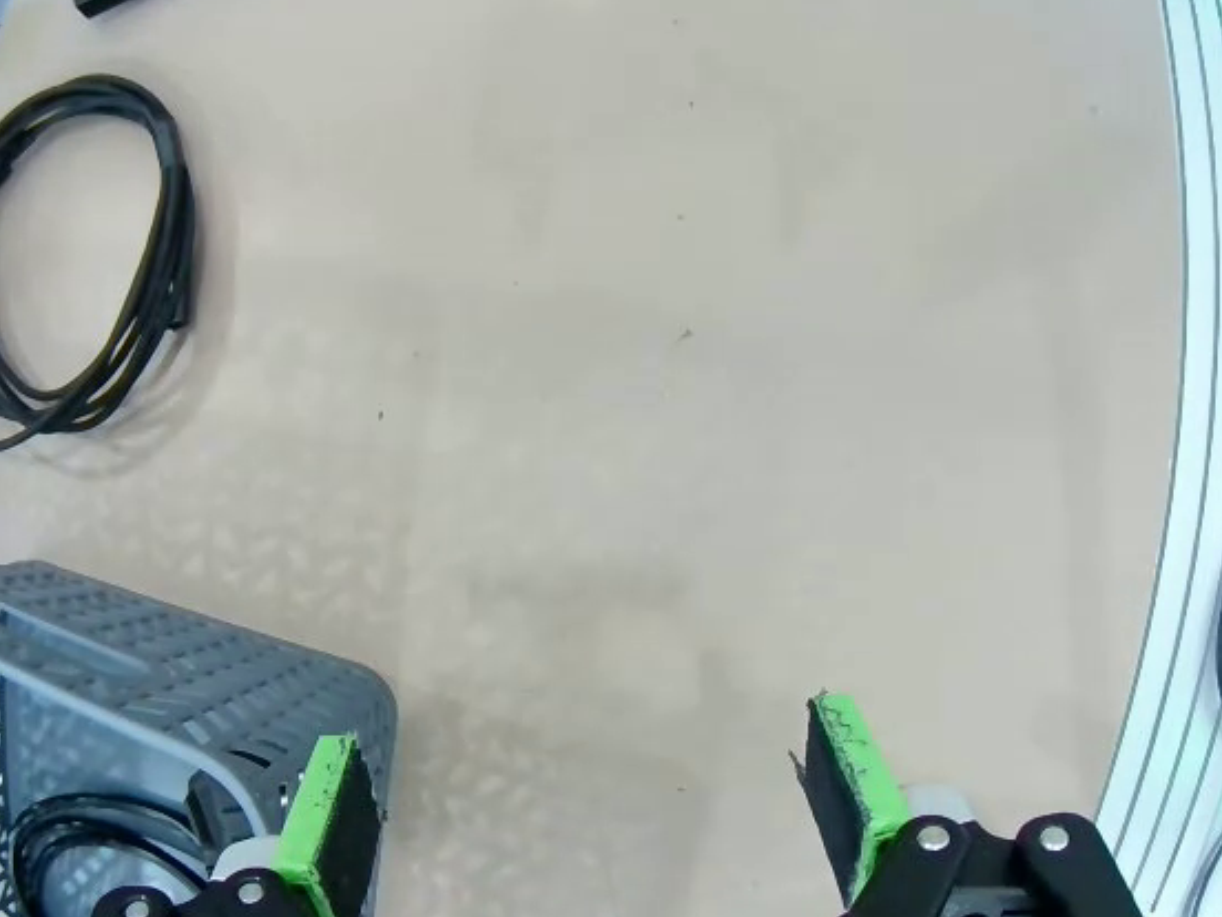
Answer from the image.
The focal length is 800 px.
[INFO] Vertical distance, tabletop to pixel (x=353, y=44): 0.0 centimeters.
